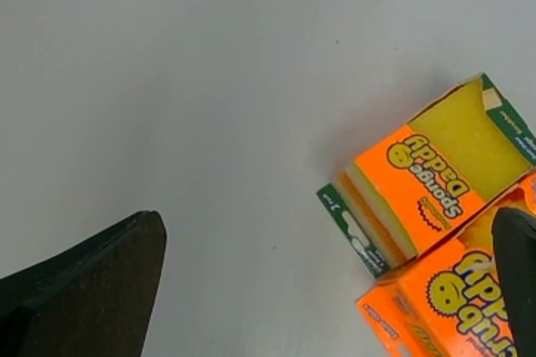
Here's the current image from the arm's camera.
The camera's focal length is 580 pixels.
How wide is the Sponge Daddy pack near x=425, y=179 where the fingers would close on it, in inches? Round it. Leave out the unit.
3

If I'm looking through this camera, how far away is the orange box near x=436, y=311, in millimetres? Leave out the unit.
337

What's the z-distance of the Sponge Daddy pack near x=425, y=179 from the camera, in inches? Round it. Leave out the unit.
14

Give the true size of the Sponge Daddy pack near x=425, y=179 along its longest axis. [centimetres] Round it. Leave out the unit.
14

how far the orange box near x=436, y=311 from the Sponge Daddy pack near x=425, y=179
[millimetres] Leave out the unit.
77

